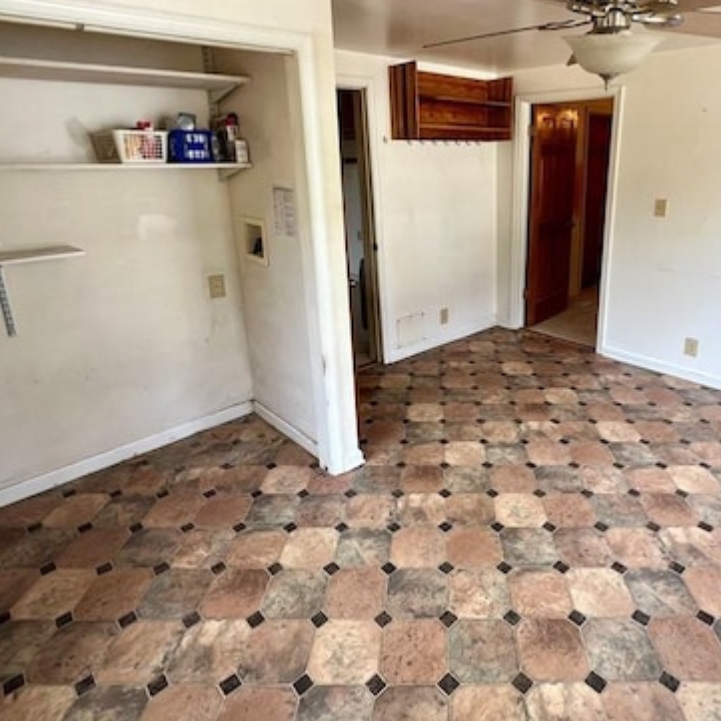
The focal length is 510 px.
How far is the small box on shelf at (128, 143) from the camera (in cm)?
227.7
